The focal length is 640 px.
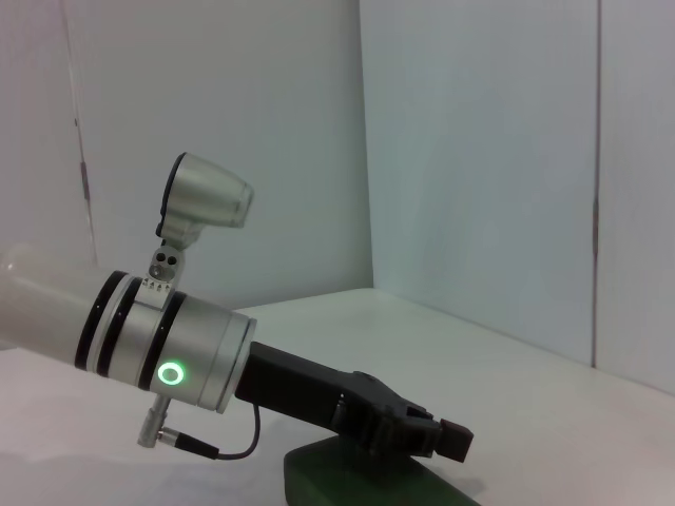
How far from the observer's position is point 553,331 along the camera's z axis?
644 mm

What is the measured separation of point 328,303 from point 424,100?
286mm

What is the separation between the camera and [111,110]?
70.4 centimetres

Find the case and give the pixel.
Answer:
(359,481)

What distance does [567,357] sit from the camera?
0.633 metres

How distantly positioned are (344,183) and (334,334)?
25.8cm

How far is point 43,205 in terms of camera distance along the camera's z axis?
2.247 feet

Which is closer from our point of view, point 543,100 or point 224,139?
point 543,100

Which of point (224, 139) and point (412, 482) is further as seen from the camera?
point (224, 139)

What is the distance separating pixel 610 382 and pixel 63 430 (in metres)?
0.463

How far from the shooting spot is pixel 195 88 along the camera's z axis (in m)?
0.751

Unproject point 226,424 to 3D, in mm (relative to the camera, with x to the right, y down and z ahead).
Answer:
(-93, 134, 506)

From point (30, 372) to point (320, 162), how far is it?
1.423 ft

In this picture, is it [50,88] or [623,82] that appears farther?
[50,88]

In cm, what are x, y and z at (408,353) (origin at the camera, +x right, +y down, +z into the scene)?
(6.6, 10.2, 65.6)

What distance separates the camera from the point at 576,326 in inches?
24.34

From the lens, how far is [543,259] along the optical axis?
0.640m

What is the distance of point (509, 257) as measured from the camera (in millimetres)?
679
